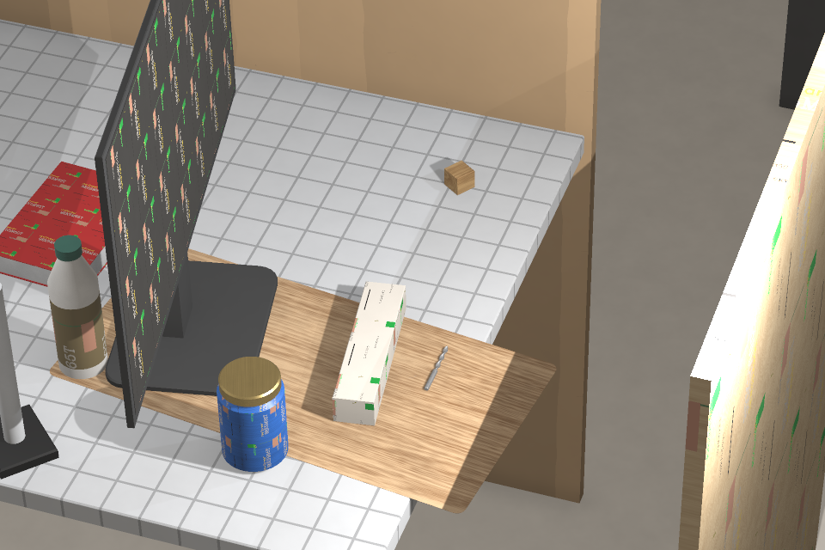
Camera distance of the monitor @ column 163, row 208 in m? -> 2.90
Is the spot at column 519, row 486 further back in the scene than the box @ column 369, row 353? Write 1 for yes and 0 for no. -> 1
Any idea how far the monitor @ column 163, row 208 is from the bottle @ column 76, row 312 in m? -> 0.19
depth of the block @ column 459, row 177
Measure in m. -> 3.30
